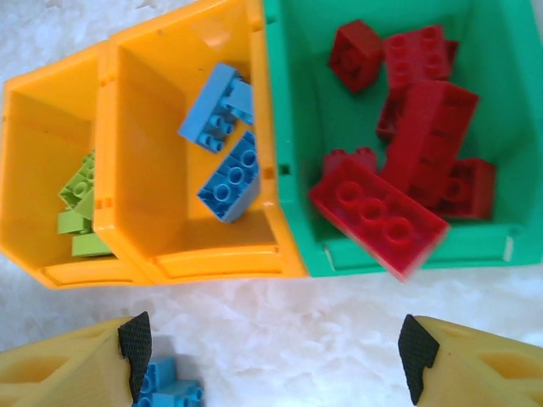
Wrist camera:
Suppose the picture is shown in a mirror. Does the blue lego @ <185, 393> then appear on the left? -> No.
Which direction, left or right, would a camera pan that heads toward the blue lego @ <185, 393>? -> Left.
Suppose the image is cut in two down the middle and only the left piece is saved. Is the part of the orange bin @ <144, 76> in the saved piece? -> Yes.
